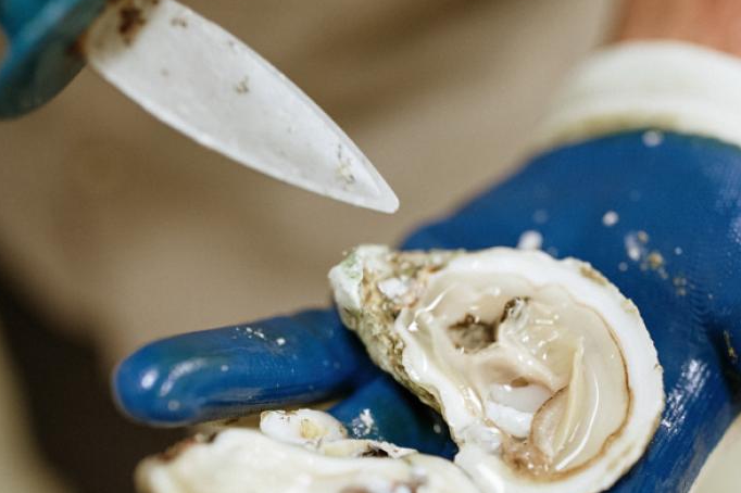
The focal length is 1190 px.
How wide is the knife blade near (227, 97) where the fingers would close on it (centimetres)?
The knife blade near (227, 97): about 2 cm.
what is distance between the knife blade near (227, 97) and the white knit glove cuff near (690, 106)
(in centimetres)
Just about 12 cm.
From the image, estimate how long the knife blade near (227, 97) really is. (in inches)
It comes to about 3 in.
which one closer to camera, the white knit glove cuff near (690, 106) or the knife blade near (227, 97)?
It's the knife blade.
